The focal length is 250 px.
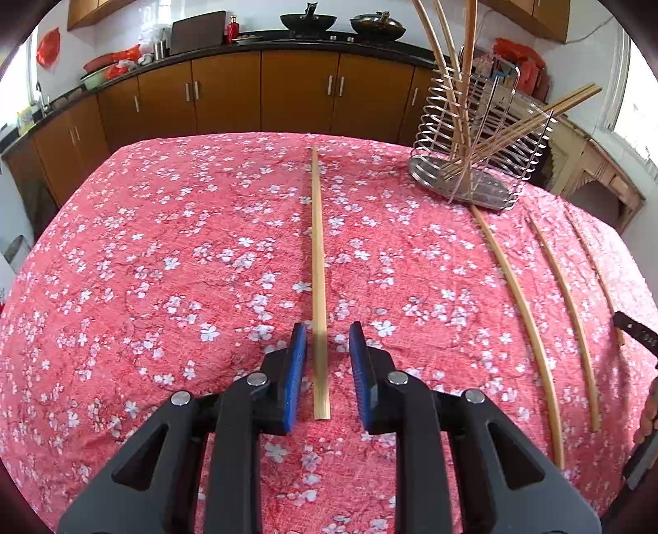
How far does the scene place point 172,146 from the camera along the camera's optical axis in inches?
9.96

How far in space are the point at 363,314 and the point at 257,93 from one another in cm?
127.9

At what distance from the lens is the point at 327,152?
0.257 m

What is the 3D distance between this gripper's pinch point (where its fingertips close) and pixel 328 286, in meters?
0.028

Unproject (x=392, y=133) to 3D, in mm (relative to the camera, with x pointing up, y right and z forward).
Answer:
(707, 338, 1184)

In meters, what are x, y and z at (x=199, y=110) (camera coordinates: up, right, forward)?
(0.819, -0.673, 1.017)

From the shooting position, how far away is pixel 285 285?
0.473 ft

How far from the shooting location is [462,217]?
0.692 feet

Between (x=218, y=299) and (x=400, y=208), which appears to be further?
(x=400, y=208)

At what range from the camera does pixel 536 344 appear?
0.126m

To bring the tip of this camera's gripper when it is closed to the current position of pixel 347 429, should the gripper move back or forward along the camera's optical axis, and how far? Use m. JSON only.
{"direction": "back", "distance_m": 0.033}

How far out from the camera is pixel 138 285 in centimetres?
13.0

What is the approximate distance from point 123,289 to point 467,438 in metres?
0.192

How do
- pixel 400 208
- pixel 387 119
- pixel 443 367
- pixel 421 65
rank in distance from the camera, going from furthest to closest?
pixel 387 119, pixel 421 65, pixel 400 208, pixel 443 367

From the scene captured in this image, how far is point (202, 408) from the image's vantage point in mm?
65

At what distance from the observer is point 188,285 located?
137 millimetres

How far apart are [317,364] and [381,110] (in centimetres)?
130.7

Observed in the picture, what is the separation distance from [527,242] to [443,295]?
0.495 feet

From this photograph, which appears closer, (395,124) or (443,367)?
(443,367)

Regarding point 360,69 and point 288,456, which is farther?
point 360,69

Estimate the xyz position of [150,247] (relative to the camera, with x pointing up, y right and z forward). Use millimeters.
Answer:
(14, -128, 150)

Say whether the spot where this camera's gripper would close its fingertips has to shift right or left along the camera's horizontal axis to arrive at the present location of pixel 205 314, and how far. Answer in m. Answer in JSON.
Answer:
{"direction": "left", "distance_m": 0.067}

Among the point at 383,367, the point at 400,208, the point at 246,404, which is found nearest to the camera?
the point at 246,404

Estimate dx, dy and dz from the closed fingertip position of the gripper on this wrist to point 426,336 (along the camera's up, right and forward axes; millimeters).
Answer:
(-4, 55, 1)

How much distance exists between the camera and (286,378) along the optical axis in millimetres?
76

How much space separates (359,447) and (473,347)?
0.288ft

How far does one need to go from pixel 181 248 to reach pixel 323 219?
0.105 metres
